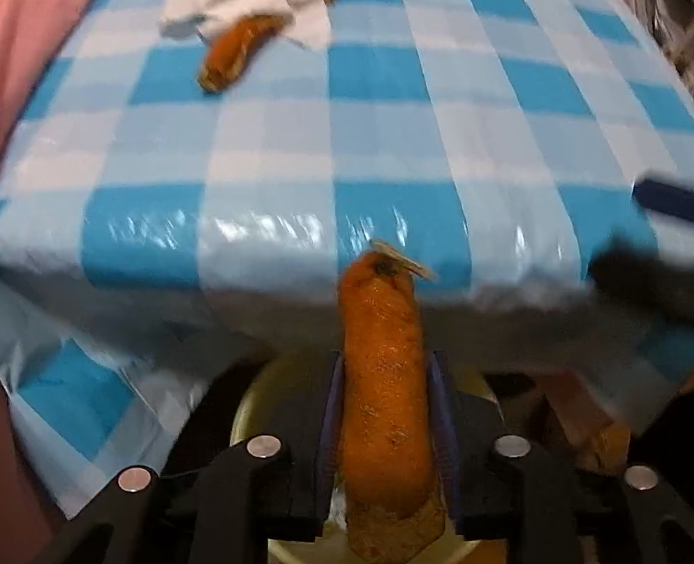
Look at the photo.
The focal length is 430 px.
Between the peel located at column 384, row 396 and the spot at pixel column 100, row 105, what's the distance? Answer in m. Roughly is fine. approximately 0.22 metres
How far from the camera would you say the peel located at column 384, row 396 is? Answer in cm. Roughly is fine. approximately 11 centimetres
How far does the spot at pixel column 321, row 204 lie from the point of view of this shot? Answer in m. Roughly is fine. approximately 0.18 metres
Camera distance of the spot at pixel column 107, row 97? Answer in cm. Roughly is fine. approximately 20 centimetres
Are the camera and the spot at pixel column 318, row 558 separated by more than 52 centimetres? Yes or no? no
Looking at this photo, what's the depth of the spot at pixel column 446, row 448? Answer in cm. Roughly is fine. approximately 9 centimetres
